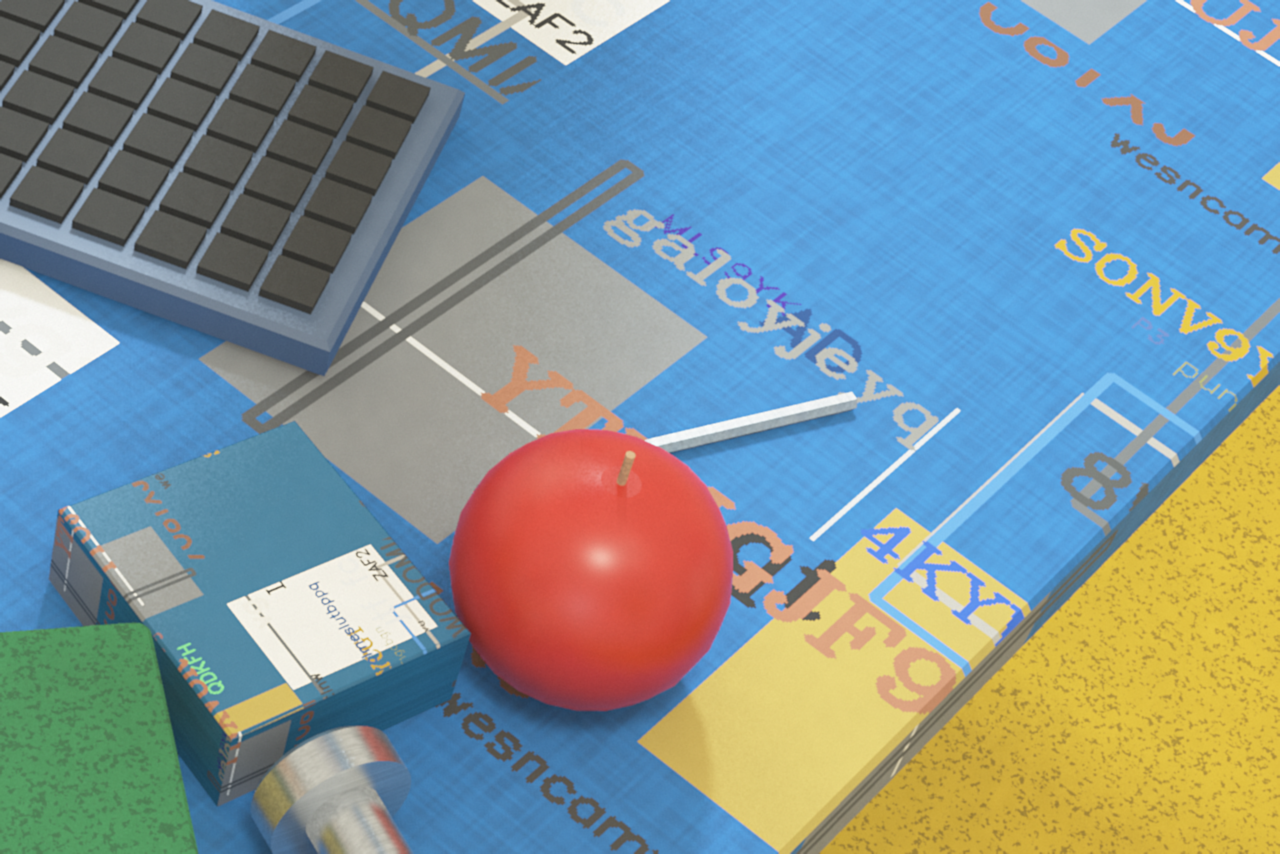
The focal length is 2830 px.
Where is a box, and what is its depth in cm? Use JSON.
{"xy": [260, 603], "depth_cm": 71.0}
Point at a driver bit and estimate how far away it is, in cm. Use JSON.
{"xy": [756, 423], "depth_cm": 83.2}
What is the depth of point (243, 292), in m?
0.806
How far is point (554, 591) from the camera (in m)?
0.702
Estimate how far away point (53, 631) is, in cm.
67.6
